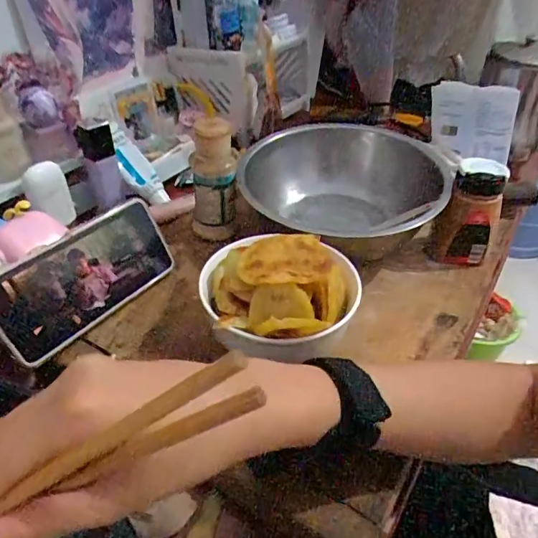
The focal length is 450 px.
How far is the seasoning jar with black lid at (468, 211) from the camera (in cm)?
46.4
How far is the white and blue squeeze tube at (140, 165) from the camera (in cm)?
60.0
